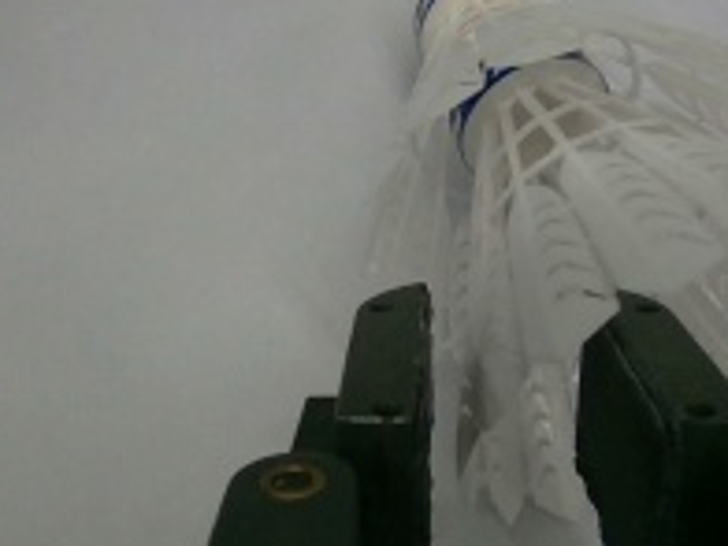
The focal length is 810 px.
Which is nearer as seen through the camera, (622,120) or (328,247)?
(622,120)

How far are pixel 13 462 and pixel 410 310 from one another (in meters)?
0.07

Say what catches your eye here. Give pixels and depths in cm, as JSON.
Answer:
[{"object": "white shuttlecock", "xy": [581, 176], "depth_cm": 8.7}]

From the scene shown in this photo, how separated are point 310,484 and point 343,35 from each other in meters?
0.12

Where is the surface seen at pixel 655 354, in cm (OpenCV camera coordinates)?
(2.9, 0.8, 7.7)

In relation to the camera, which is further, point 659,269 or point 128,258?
point 128,258

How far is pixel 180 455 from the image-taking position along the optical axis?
0.13 m

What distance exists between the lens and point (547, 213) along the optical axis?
0.286 ft

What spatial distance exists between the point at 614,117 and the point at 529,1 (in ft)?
0.12

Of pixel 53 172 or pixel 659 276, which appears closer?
pixel 659 276

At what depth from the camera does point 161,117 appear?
16.0 cm

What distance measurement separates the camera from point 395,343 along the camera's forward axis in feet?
0.28

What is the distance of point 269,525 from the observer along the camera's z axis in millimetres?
64

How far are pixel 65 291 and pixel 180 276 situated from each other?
0.02 m

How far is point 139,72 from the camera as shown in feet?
0.54

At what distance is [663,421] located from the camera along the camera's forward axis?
0.226 feet

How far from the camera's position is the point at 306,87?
163 millimetres

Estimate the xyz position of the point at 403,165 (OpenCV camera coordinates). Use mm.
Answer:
(8, -20, 150)
